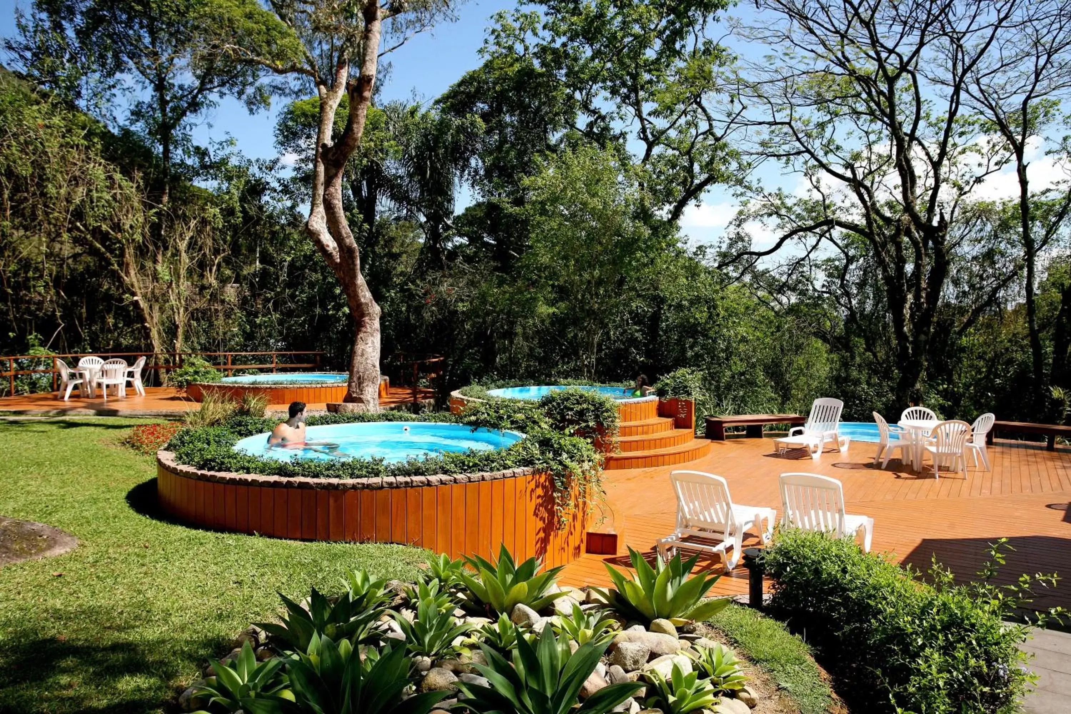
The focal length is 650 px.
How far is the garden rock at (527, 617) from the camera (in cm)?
341.4
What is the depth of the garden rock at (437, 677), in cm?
278.5
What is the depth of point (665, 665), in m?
2.947
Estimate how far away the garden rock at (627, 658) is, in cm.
298.8
